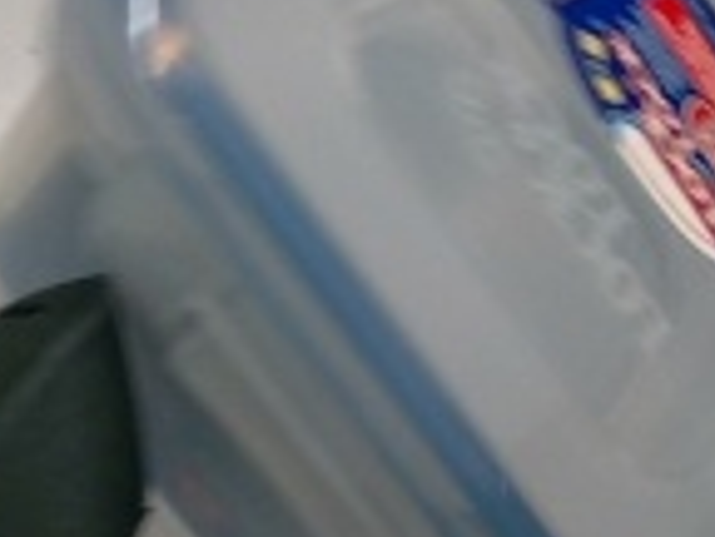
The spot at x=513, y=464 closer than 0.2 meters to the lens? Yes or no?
yes

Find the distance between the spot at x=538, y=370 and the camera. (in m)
0.089 meters

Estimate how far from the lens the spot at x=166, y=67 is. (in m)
0.082 meters

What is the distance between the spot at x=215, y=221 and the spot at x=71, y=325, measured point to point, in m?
0.017 meters

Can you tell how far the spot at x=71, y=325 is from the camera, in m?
0.089 meters

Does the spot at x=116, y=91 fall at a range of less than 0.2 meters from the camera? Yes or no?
yes

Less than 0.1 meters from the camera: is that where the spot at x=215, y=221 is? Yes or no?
yes

